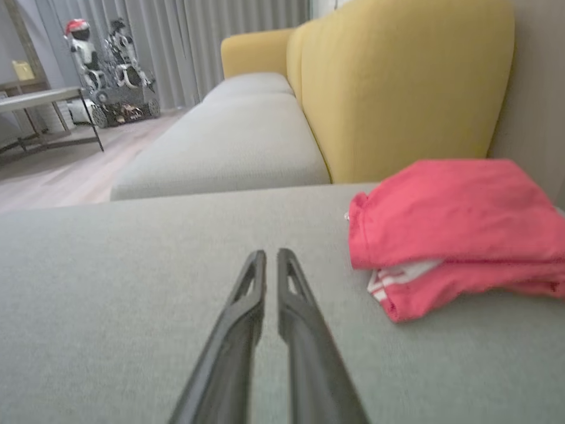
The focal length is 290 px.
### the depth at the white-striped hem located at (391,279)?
About 26.4 centimeters

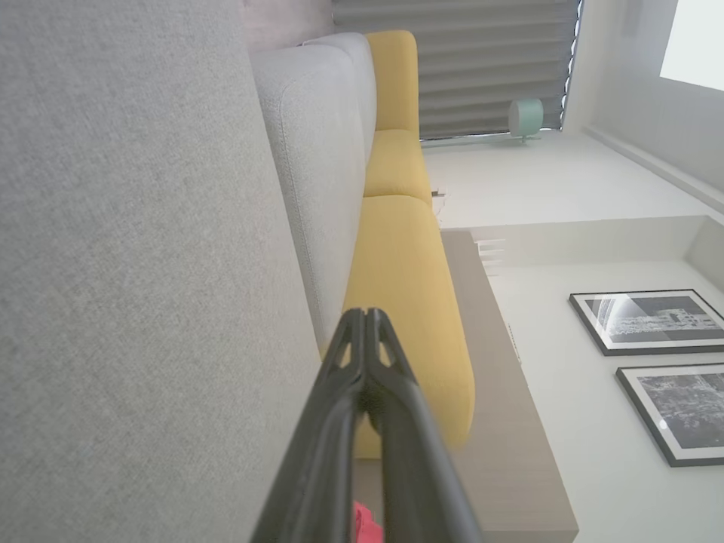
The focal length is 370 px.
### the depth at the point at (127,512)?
About 16.3 centimeters

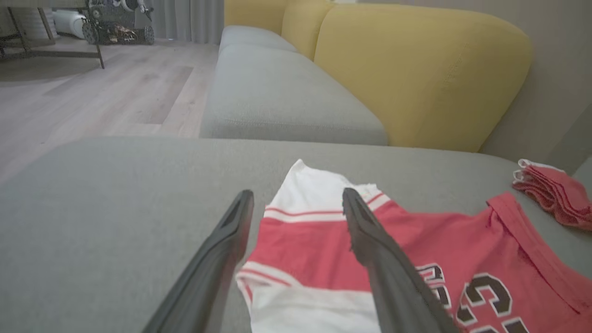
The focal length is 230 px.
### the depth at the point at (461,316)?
About 21.2 centimeters

